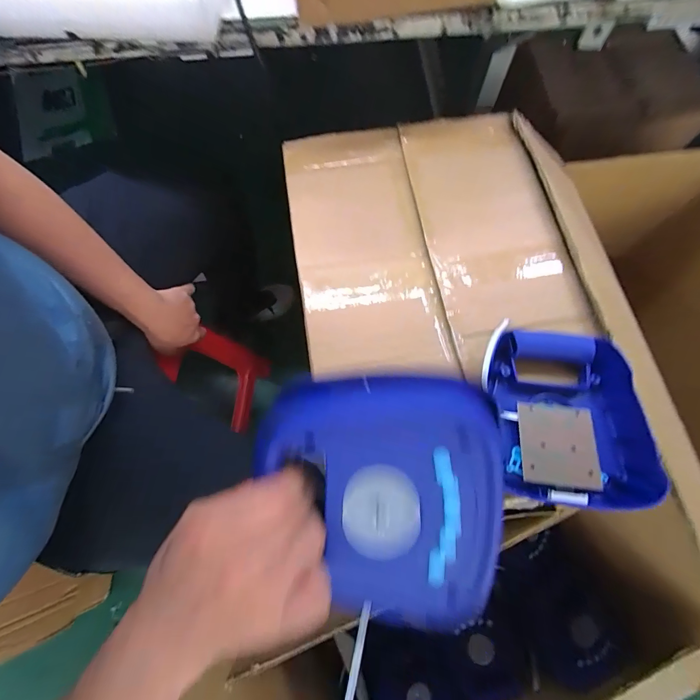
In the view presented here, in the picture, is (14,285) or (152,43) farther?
(152,43)

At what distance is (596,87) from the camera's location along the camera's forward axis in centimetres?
88.2

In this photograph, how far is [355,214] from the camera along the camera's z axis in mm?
482

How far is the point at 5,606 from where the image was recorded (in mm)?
598

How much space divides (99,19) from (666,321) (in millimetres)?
1149

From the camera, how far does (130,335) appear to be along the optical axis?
1.501 ft

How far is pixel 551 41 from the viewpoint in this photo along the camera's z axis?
2.908 feet

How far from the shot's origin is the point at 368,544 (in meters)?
0.231

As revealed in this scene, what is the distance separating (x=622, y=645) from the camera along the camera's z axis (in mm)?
604

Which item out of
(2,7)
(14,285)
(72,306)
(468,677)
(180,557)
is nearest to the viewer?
(180,557)

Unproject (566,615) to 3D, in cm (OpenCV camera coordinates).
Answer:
(41.9, 51.5, 65.4)

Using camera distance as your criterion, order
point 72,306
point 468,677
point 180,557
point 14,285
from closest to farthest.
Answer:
point 180,557 < point 14,285 < point 72,306 < point 468,677

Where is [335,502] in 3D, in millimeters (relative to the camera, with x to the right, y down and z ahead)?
(-10, 104, 230)

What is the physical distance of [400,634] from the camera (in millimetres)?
720

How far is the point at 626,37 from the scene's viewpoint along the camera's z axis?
82.4cm

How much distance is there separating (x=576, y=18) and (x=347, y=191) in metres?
0.361

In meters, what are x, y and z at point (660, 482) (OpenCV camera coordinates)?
(0.295, 0.126, 0.321)

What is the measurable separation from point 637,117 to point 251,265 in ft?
3.200

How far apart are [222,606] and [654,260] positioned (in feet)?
3.526

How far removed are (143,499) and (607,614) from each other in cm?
82.5

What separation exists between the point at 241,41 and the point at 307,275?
0.300 metres

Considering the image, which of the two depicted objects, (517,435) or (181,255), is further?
(181,255)

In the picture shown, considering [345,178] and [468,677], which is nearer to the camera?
[345,178]
